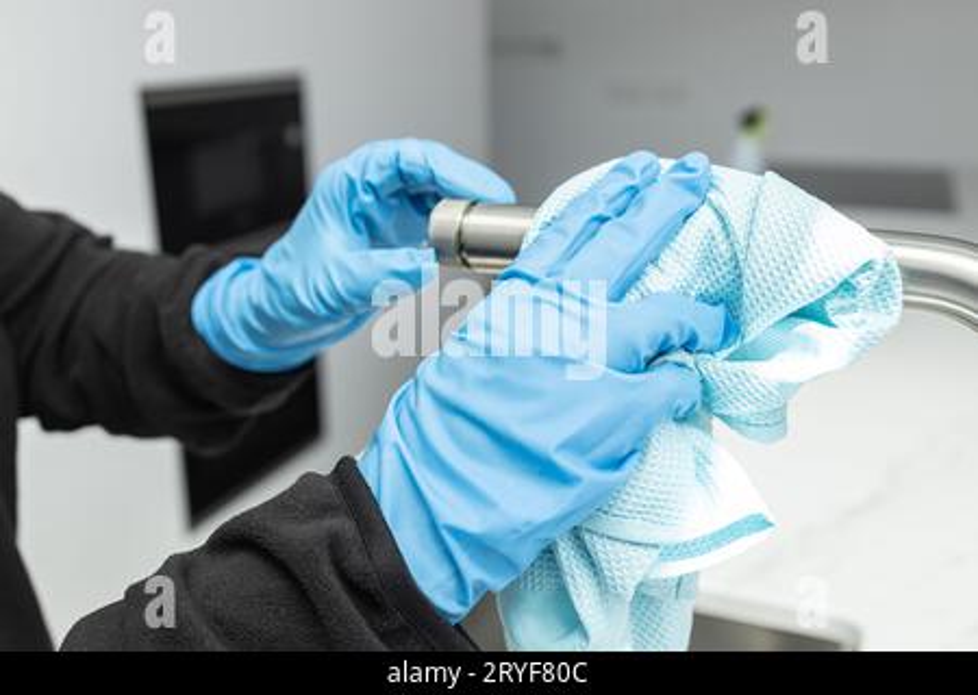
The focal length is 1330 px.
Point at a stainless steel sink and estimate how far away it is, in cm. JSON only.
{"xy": [718, 630], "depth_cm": 103.8}
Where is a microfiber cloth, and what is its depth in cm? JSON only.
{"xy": [748, 389], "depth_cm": 60.5}
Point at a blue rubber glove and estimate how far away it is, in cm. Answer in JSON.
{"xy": [544, 396], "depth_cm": 60.2}
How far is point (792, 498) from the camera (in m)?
1.117
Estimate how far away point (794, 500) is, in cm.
111.4
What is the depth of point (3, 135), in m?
0.991
